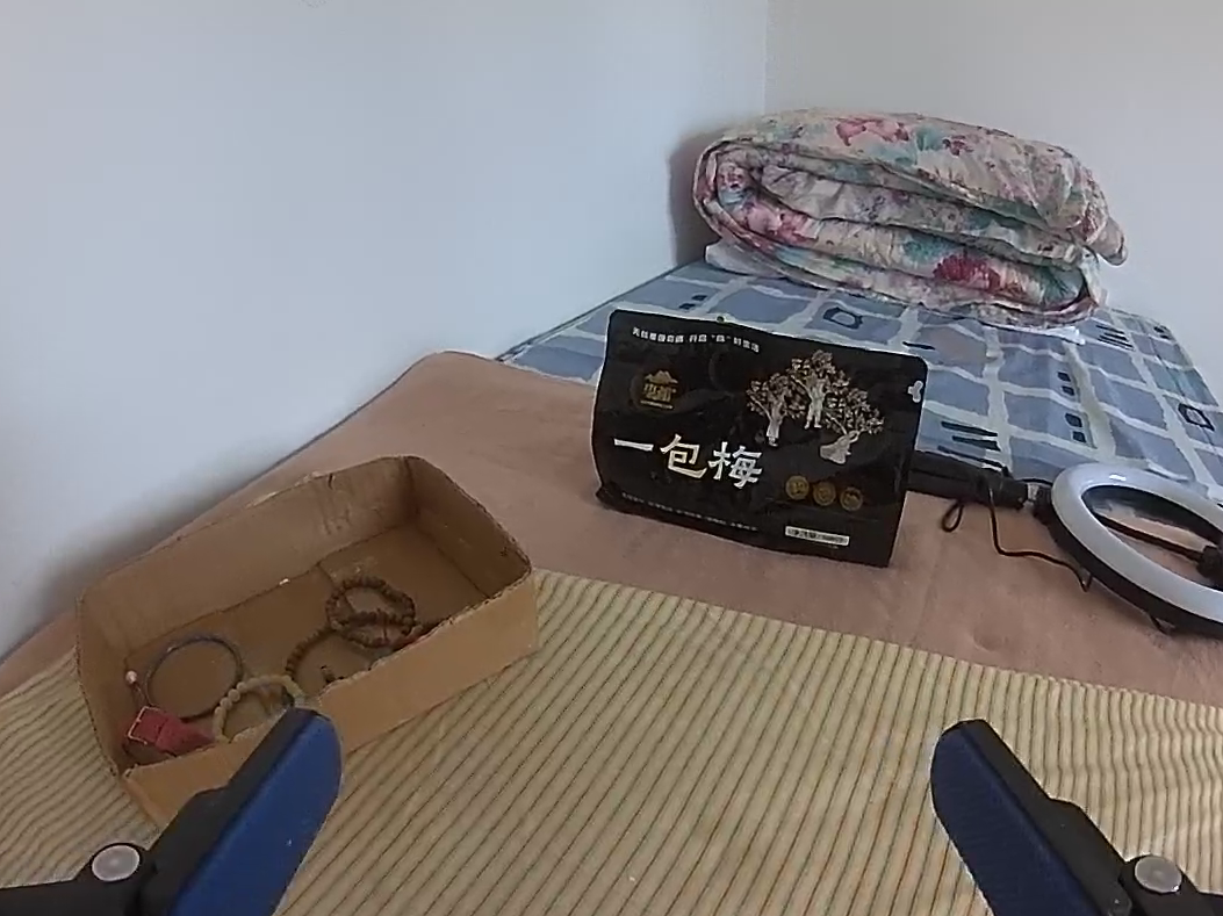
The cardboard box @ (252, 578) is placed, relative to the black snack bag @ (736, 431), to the left in this shot.
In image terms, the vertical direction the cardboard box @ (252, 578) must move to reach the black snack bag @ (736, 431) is up.
